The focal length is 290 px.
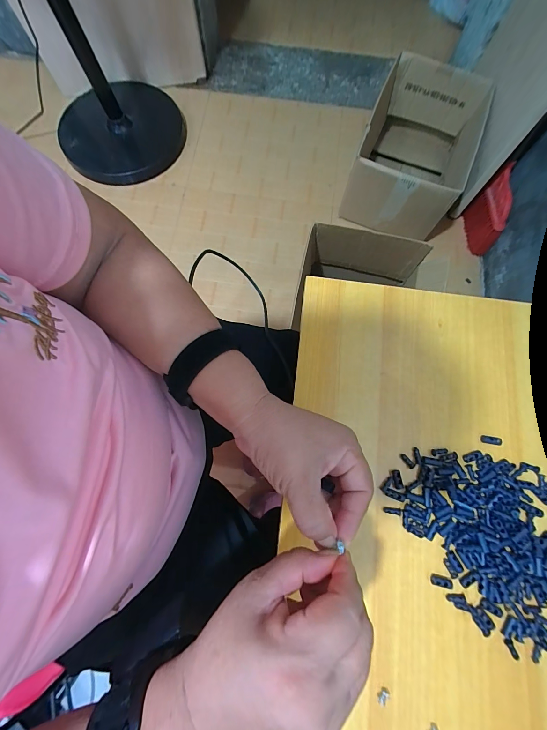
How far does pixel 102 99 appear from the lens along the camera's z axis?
0.926 m

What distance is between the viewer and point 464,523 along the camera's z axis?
289 mm

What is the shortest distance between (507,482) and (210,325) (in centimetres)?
33.3

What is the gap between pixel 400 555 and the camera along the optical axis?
28.7 centimetres

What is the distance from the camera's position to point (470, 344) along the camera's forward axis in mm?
342

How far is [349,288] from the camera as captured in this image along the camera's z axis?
0.351m

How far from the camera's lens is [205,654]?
16.6 cm

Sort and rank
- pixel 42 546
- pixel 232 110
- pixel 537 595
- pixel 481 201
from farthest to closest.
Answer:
pixel 232 110 → pixel 481 201 → pixel 537 595 → pixel 42 546

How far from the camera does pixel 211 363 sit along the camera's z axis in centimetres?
22.0

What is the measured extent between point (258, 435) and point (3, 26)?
1.675m

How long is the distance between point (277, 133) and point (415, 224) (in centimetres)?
57.5

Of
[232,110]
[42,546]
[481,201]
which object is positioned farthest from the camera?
[232,110]

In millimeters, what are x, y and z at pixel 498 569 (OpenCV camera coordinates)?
(212, 193, 276)

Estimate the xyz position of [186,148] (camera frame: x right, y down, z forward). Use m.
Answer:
(-0.287, -0.714, 0.968)

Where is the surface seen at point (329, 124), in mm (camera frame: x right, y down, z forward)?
(195, -831, 1013)

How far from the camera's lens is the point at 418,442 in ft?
1.021

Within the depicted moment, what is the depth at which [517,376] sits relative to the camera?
1.095ft

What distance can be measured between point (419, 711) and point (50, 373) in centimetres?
40.5

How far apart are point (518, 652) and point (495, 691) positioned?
3.9cm

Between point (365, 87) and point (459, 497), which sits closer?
point (459, 497)

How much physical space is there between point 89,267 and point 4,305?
86 millimetres

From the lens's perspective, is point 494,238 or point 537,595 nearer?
point 537,595

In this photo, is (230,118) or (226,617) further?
(230,118)
